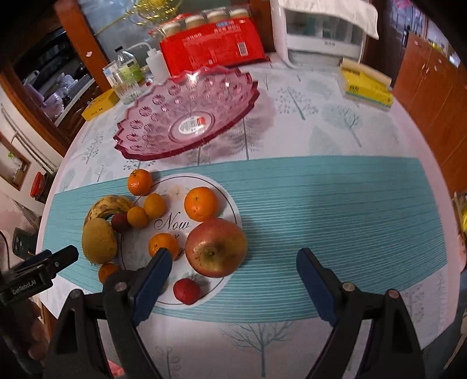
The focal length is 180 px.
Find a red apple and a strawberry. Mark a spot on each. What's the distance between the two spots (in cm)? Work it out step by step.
Red apple: pixel (216, 246), depth: about 16.9 cm
Strawberry: pixel (187, 291), depth: about 17.9 cm
Difference in the image plane: about 6.9 cm
Depth difference = 17.9 - 16.9 = 1.0 cm
Straight-line distance = sqrt(difference in the image plane^2 + depth difference^2) = sqrt(6.9^2 + 1.0^2) = 7.0 cm
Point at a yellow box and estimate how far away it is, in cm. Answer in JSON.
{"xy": [102, 103], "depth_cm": 45.7}
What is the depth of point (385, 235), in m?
0.186
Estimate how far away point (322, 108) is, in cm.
30.4
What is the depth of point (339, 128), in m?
0.276
